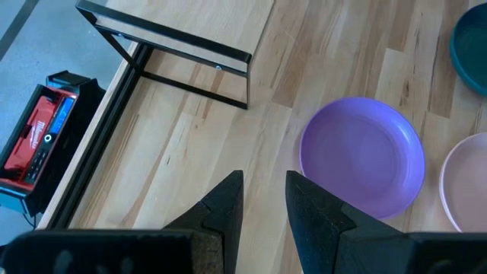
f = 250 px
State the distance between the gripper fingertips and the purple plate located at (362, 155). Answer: approximately 35.2 centimetres
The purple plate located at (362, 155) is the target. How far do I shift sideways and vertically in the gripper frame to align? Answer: 18.5 centimetres to the right / 11.0 centimetres down
